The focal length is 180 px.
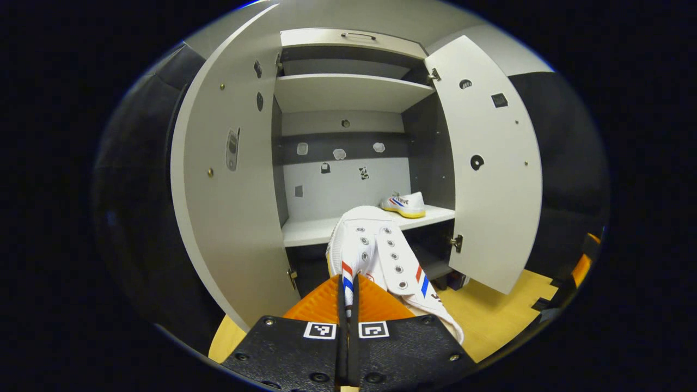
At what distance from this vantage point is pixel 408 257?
148 mm

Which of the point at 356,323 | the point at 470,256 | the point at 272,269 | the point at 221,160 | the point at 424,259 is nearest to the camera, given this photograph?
the point at 356,323

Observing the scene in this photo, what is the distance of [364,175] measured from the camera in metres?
0.640

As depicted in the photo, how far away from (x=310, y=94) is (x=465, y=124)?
0.466m

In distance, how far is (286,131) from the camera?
57.1 centimetres

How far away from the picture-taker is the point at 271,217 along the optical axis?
0.953 feet

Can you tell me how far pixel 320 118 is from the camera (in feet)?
1.940

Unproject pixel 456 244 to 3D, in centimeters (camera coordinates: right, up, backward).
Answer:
(31.5, -15.4, -41.7)

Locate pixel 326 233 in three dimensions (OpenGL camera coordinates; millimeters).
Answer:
(-48, -88, -372)

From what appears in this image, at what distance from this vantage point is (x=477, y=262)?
33.3 cm

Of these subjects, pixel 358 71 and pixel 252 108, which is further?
pixel 358 71

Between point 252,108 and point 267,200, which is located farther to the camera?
point 267,200

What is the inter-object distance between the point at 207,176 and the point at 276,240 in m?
0.220

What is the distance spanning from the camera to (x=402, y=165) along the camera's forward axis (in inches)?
26.16

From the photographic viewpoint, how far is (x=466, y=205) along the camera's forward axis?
1.261 ft

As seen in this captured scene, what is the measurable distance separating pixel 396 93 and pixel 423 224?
0.478 m

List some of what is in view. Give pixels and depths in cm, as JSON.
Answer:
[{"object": "white shoe", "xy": [375, 256], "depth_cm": 15.4}, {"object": "open shoe cabinet", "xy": [348, 92], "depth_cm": 46.4}]

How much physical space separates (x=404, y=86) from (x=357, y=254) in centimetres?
54.9
